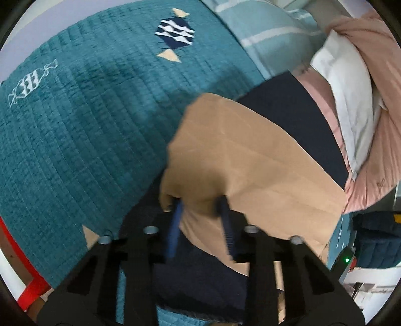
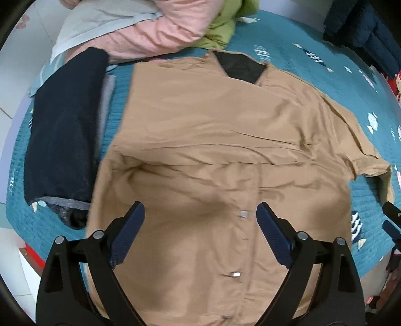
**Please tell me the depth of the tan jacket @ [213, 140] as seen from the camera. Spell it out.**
Twenty-one centimetres

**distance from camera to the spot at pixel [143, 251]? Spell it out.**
Sixteen centimetres

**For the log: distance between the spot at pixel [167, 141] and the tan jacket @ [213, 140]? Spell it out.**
Six centimetres

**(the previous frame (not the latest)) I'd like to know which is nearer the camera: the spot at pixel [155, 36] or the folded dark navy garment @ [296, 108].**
The folded dark navy garment @ [296, 108]

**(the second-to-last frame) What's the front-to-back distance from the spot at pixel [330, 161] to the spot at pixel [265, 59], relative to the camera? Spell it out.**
Nine centimetres

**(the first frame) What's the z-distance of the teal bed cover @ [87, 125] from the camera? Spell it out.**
Fifteen centimetres

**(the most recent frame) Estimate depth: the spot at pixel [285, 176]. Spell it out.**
Twenty centimetres

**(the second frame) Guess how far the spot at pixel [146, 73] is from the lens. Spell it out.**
Twenty-four centimetres

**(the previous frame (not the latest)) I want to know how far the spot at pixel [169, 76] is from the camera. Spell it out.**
Twenty centimetres

